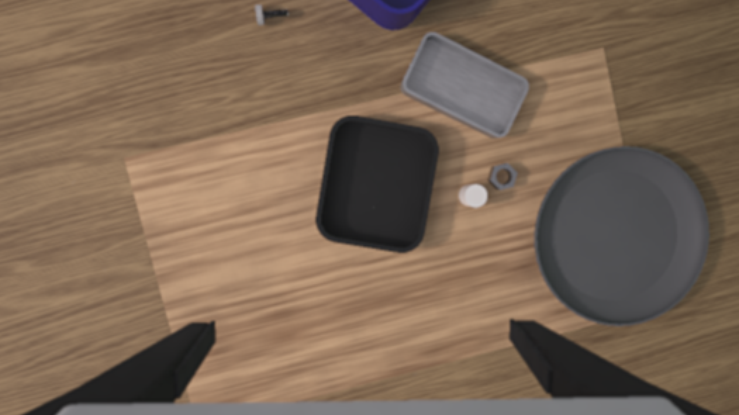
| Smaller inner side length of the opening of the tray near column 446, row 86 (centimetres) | 4.5 cm |
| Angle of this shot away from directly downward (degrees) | 4° |
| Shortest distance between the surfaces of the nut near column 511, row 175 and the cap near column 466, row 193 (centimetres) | 1.0 cm |
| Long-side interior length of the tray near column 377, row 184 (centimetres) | 9.0 cm |
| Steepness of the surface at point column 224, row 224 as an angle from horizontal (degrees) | 0° |
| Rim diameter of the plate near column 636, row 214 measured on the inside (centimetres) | 14.0 cm |
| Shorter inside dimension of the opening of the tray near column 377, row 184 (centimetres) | 7.7 cm |
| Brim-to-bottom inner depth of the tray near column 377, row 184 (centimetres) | 1.6 cm |
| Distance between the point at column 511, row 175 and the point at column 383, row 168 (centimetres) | 10.1 cm |
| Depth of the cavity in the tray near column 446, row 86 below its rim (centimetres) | 1.3 cm |
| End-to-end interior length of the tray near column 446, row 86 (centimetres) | 8.6 cm |
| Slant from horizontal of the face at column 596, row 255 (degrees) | 0° |
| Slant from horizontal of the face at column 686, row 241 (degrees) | 24° |
